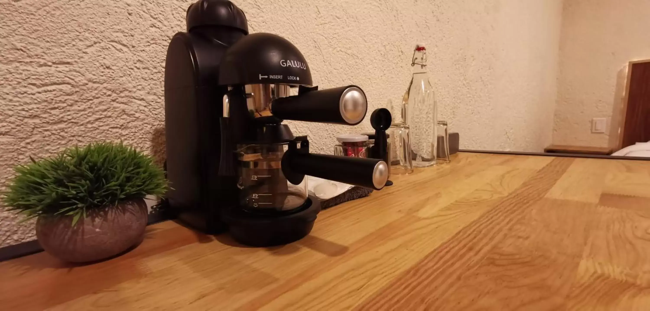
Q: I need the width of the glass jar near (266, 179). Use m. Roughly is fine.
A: The real-world width of the glass jar near (266, 179) is close to 0.08 m.
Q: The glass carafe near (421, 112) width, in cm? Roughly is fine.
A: The physical width of the glass carafe near (421, 112) comes out to 8 cm.
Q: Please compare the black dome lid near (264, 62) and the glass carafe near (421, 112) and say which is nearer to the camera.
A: Between the black dome lid near (264, 62) and the glass carafe near (421, 112), the one more in the foreground is the black dome lid.
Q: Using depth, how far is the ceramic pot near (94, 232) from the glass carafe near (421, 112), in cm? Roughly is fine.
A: The segment joining the ceramic pot near (94, 232) and the glass carafe near (421, 112) has a length of 75 cm.
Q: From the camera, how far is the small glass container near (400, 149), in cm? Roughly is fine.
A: Looking through the camera, the small glass container near (400, 149) is about 91 cm away.
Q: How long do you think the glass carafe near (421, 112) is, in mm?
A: The longest side of the glass carafe near (421, 112) is approximately 285 mm.
